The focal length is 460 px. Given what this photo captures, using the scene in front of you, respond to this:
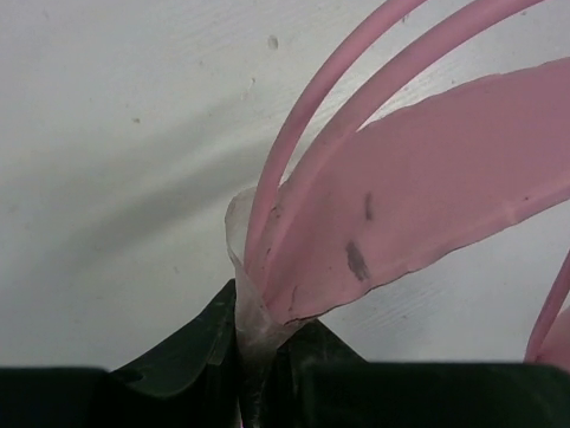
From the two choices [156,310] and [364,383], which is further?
[156,310]

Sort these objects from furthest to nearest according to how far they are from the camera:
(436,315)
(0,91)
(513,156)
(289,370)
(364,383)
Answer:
(436,315)
(0,91)
(513,156)
(289,370)
(364,383)

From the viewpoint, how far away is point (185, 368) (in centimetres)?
7.7

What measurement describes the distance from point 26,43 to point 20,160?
2.67 inches

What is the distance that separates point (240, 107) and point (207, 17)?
57 millimetres

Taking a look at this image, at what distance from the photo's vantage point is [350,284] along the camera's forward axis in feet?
0.318

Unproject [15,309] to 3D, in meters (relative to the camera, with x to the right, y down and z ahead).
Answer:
(-0.169, 0.060, 0.283)

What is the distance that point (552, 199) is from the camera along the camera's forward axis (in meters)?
0.094

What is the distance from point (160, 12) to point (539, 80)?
24.0 cm

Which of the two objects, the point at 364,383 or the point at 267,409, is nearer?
the point at 364,383

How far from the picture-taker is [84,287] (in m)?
0.289

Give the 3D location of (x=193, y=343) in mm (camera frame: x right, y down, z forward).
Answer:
(-18, 26, 90)

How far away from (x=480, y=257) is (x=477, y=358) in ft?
0.259

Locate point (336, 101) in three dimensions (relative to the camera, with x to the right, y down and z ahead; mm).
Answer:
(33, -73, 303)

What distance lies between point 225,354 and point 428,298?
273 millimetres

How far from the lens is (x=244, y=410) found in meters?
0.108

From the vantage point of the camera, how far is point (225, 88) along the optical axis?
292mm

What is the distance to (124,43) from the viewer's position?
0.279 meters

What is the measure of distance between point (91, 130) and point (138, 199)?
0.049m

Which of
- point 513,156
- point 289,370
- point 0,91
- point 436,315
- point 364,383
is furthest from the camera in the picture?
point 436,315

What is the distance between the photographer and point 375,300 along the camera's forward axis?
12.81 inches

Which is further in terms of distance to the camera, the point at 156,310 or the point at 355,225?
the point at 156,310

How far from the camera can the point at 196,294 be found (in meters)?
0.302
